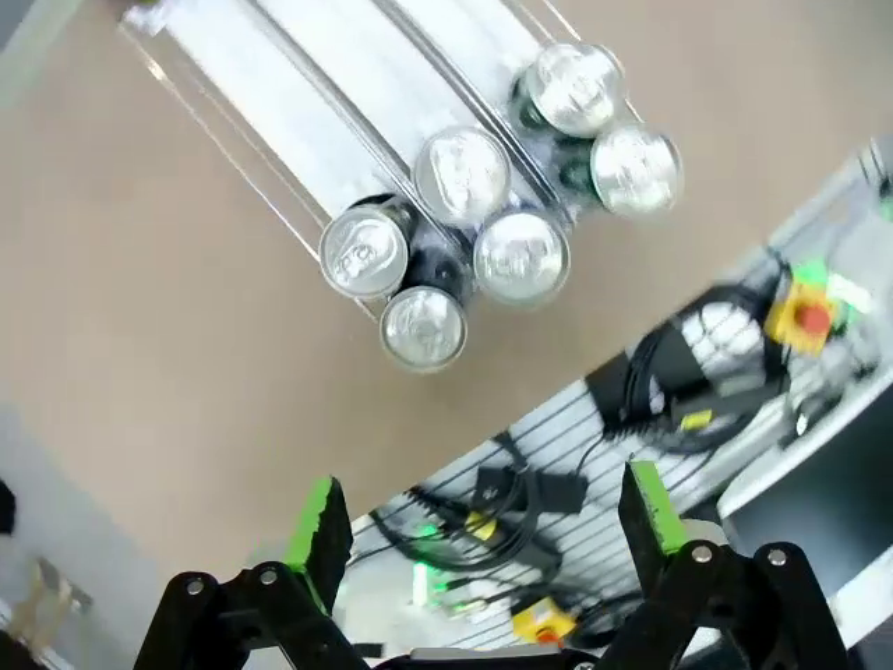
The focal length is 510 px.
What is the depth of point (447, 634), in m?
0.645
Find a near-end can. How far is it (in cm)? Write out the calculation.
Position in the image: (461, 175)
Opposite edges: (424, 200), (503, 150)
Size in pixels = √((503 - 424)² + (200 - 150)²) = 93 px
Actual size ≈ 4.8 cm
Distance = focal length · actual size / size in pixels = 510 · 4.8 / 93 = 26.3 cm
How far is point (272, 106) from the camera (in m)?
0.360
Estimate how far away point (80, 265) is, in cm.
41.7
